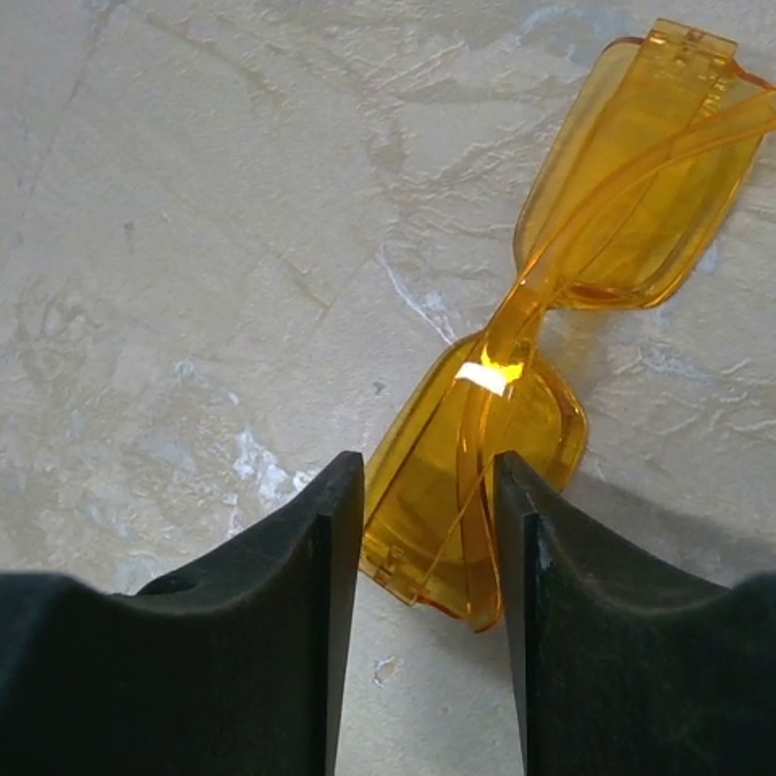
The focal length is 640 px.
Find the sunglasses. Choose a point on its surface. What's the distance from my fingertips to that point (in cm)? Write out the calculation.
Where the fingertips would meet: at (427, 464), depth ≈ 15.0 cm
Sunglasses: at (505, 364), depth ≈ 15.4 cm
Forward = object depth - fingertip depth = 15.4 - 15.0 = 0.4 cm
Right of the fingertips ≈ 1.9 cm
Down from the fingertips ≈ -2.4 cm
Distance = √(forward² + right² + down²) = √(0.4² + 1.9² + (-2.4)²) = 3.1 cm
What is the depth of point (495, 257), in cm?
16.9
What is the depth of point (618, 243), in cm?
15.2
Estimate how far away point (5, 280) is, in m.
0.22
